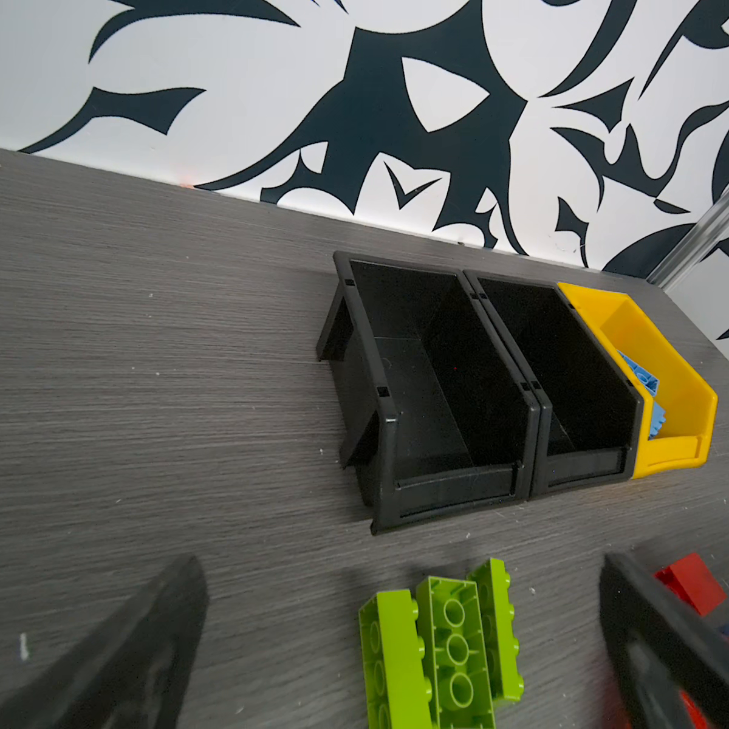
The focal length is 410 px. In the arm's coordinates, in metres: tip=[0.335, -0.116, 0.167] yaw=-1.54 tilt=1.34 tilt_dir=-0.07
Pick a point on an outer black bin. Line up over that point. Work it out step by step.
Outer black bin: pixel (441, 414)
Spot straight below the gripper: (274, 714)
Gap right in the picture ≈ 0.101 m
Gap up in the picture ≈ 0.192 m
Picture right, in the arm's axes = (cos(yaw), sin(yaw)) = (cos(-1.54), sin(-1.54)) = (0.031, -1.000)
Picture up, in the arm's axes = (-sin(yaw), cos(yaw)) = (1.000, 0.031)
Move = gap right × picture right + gap up × picture up = 0.101 × (0.031, -1.000) + 0.192 × (1.000, 0.031) = (0.195, -0.095) m
Target = tip + move = (0.335, -0.116) + (0.195, -0.095) = (0.530, -0.211) m
Length of the move = √(0.195² + (-0.095)²) = 0.217 m
Lined up before moving (within 0.02 m)? 0.217 ≥ 0.02, so no
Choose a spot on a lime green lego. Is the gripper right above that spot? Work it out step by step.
Lime green lego: pixel (489, 575)
Spot straight below the gripper: (274, 714)
Gap right in the picture ≈ 0.108 m
Gap up in the picture ≈ 0.060 m
Picture right, in the arm's axes = (cos(yaw), sin(yaw)) = (cos(-1.54), sin(-1.54)) = (0.031, -1.000)
Picture up, in the arm's axes = (-sin(yaw), cos(yaw)) = (1.000, 0.031)
Move = gap right × picture right + gap up × picture up = 0.108 × (0.031, -1.000) + 0.060 × (1.000, 0.031) = (0.063, -0.106) m
Target = tip + move = (0.335, -0.116) + (0.063, -0.106) = (0.398, -0.222) m
Length of the move = √(0.063² + (-0.106)²) = 0.123 m
Lined up (within 0.02 m)? 0.123 ≥ 0.02, so no
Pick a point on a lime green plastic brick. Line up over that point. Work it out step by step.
Lime green plastic brick: pixel (453, 659)
Spot straight below the gripper: (274, 714)
Gap right in the picture ≈ 0.088 m
Gap up in the picture ≈ 0.023 m
Picture right, in the arm's axes = (cos(yaw), sin(yaw)) = (cos(-1.54), sin(-1.54)) = (0.031, -1.000)
Picture up, in the arm's axes = (-sin(yaw), cos(yaw)) = (1.000, 0.031)
Move = gap right × picture right + gap up × picture up = 0.088 × (0.031, -1.000) + 0.023 × (1.000, 0.031) = (0.026, -0.087) m
Target = tip + move = (0.335, -0.116) + (0.026, -0.087) = (0.361, -0.203) m
Length of the move = √(0.026² + (-0.087)²) = 0.091 m
Lined up before moving (within 0.02 m)? 0.091 ≥ 0.02, so no
